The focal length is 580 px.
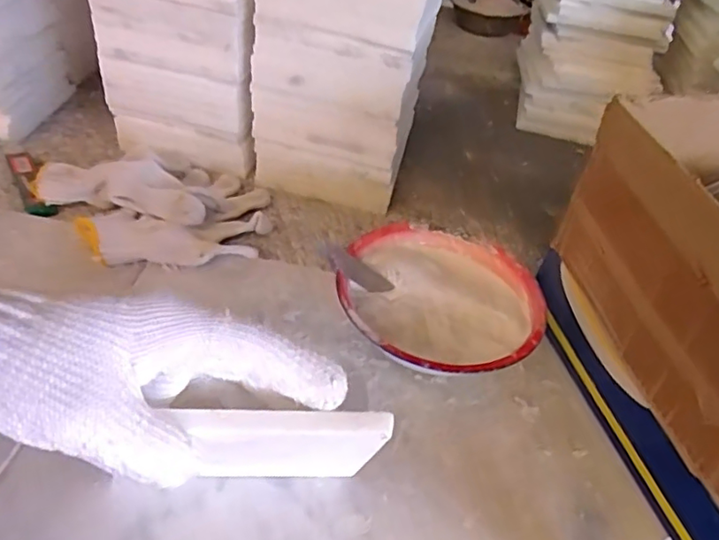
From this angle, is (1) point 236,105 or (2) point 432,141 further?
(2) point 432,141

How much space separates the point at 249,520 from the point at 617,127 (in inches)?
13.97

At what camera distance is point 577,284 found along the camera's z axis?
1.512 ft

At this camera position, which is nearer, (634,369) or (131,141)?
(634,369)

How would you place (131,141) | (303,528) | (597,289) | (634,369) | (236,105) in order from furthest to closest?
1. (131,141)
2. (236,105)
3. (597,289)
4. (634,369)
5. (303,528)

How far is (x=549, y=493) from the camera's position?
15.73 inches

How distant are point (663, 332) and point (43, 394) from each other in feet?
1.129

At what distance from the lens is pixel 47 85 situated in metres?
0.723

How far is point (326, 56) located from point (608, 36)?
1.451 feet

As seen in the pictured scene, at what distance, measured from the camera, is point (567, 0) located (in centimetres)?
74.2

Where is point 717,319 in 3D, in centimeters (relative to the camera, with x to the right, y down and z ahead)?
(19.8, 2.7, 31.9)

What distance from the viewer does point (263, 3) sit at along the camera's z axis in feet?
1.713

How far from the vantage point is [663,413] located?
14.40 inches

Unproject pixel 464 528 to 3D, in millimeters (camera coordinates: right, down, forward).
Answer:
(68, 166, 372)

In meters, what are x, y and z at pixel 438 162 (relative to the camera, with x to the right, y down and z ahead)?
(0.100, -0.136, 0.730)

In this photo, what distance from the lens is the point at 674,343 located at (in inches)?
13.97

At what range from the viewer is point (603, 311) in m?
0.428

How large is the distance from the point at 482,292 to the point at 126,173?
0.355 m

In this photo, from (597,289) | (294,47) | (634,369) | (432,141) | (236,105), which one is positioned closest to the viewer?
(634,369)

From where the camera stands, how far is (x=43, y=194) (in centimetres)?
56.1

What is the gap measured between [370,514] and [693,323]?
0.753 ft

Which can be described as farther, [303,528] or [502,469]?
[502,469]

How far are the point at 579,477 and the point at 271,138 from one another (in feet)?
1.420
